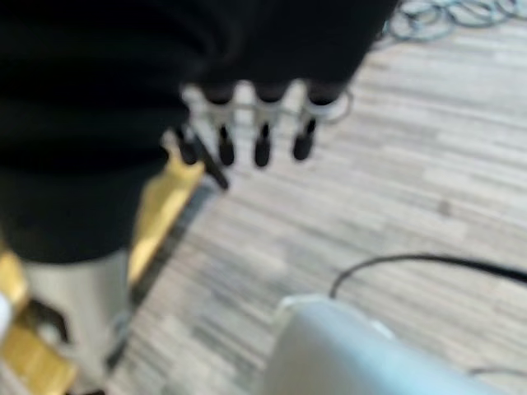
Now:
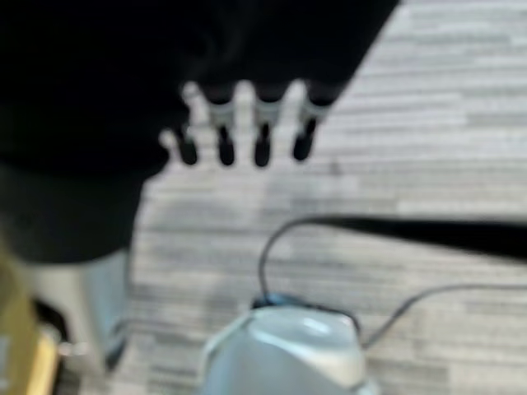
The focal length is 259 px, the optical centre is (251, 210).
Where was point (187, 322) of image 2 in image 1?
[245, 293]
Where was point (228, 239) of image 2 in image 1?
[307, 235]
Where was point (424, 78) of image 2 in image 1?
out of view
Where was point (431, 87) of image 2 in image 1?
out of view
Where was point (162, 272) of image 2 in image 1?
[237, 241]
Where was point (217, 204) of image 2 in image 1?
[307, 200]
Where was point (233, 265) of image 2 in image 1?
[303, 261]
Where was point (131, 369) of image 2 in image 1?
[185, 310]
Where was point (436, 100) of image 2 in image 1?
out of view
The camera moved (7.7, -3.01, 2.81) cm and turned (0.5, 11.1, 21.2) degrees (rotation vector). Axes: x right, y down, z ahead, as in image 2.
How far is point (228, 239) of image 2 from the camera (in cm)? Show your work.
In image 1: (307, 235)
Lens distortion: small
With the camera's turn undone = (307, 235) rotated by (-0.5, -11.1, -21.2) degrees = (263, 224)
Parallax in x = 263 - 228 = 35 px
Pixels from centre = 263 - 251 = 12 px
Depth = (focal length * move right - pixels from centre * move ahead) / parallax = (259 * 7.7 - 12 * 2.81) / 35 = (1994.3 - 33.72) / 35 = 1960.58 / 35 = 56.0 cm
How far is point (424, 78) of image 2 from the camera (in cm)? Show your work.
In image 1: out of view, so can't triangulate
Depth by eye ≈ 62.0 cm
